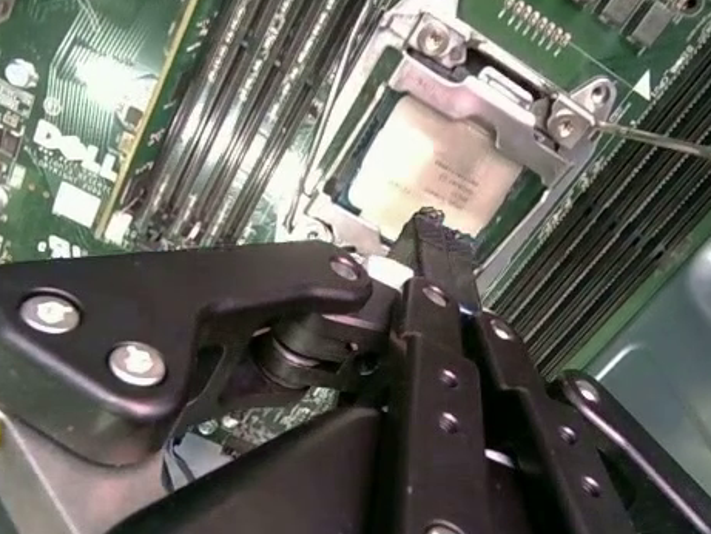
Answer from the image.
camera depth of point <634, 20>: 16.7 centimetres
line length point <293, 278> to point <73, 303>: 3.7 centimetres
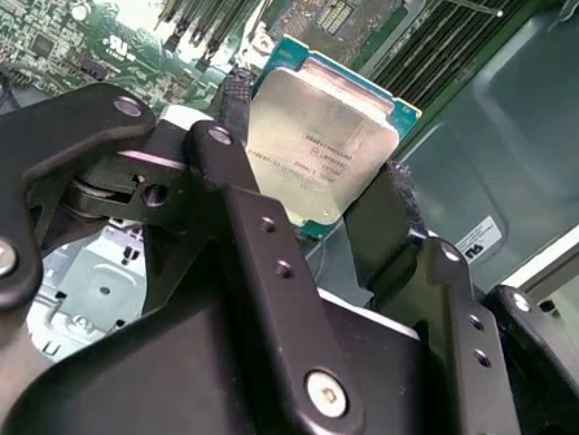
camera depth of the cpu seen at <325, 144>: 14.3 centimetres
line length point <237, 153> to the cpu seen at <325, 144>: 4.3 centimetres
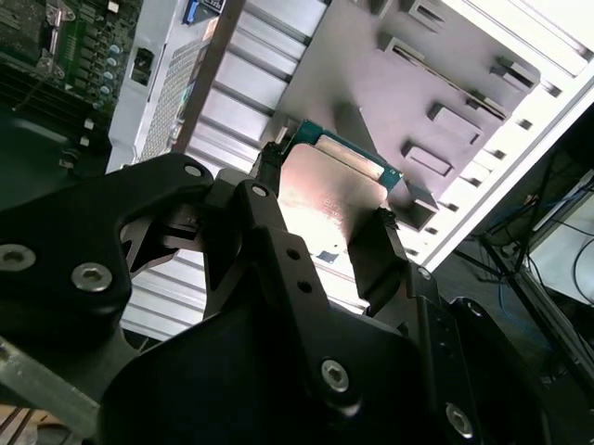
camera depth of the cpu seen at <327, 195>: 14.3 centimetres
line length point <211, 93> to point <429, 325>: 35.2 centimetres
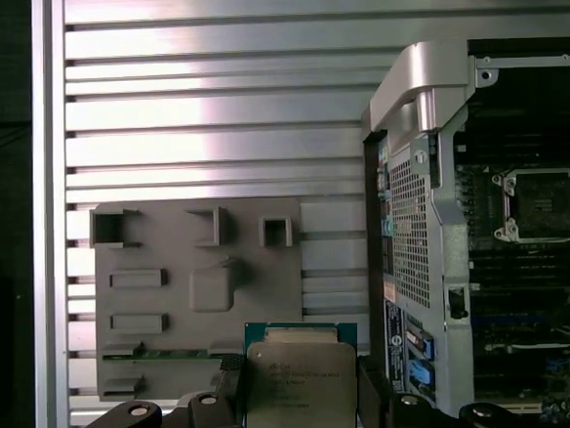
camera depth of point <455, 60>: 24.9 centimetres
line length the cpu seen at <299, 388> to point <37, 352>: 38.7 centimetres
